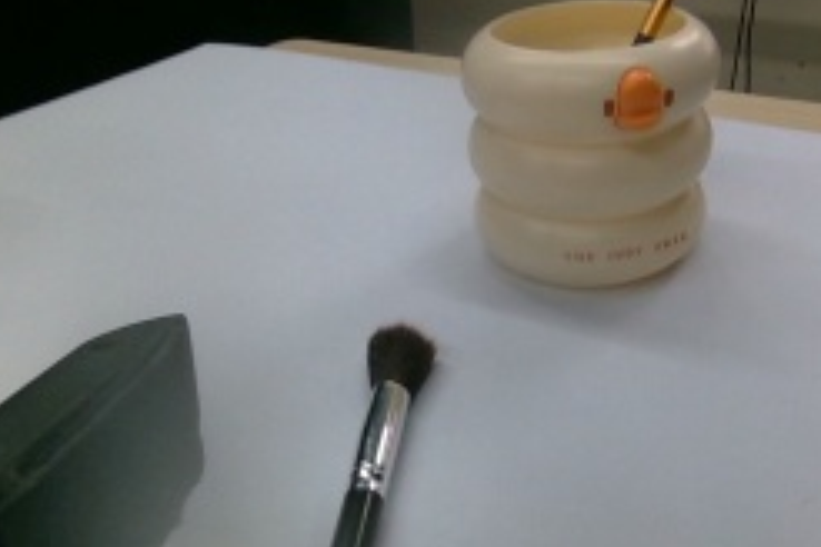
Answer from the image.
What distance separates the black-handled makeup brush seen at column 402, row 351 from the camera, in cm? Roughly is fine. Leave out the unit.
26

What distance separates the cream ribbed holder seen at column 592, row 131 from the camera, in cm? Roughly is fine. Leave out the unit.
26

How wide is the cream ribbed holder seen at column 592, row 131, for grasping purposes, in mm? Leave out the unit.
97

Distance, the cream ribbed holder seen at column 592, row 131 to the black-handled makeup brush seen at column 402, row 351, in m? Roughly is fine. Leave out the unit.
0.11

